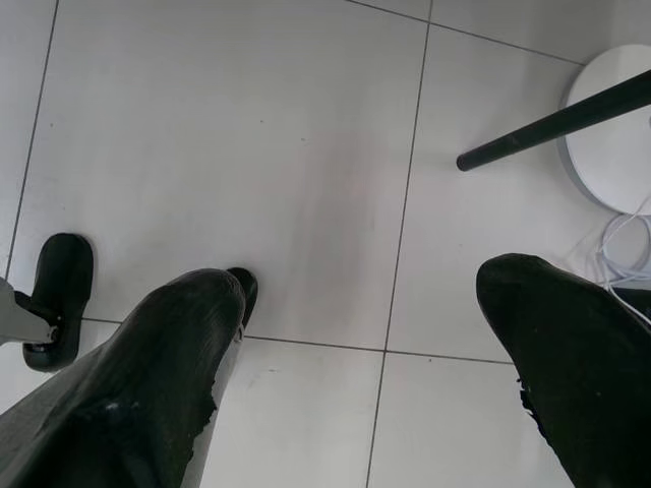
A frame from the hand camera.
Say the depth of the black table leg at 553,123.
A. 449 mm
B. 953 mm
A
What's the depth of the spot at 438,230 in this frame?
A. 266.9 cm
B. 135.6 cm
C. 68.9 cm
C
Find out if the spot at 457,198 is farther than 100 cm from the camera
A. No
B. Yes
A
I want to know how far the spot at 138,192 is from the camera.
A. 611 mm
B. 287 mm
A
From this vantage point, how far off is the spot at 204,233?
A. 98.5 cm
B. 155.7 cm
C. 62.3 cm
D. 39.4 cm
C
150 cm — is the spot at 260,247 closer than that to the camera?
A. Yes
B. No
A
